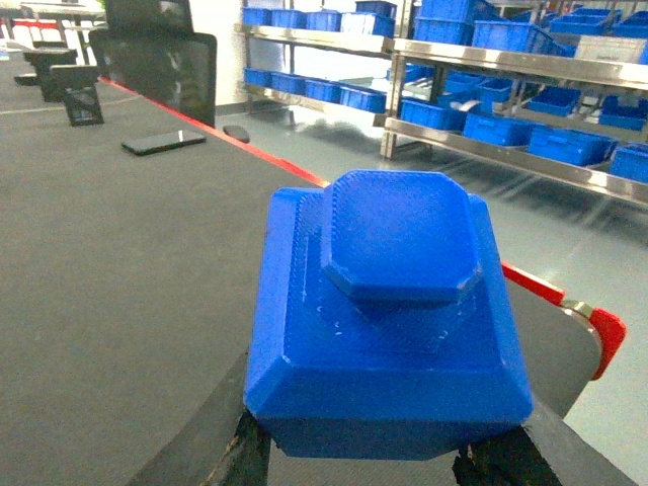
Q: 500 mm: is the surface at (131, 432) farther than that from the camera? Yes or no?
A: No.
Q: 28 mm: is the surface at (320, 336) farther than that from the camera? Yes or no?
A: Yes.
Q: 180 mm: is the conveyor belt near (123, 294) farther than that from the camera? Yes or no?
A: Yes.
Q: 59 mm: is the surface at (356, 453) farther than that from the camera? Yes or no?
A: Yes.
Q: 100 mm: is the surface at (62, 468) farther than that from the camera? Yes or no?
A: Yes.
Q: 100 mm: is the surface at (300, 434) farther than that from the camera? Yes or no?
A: No.
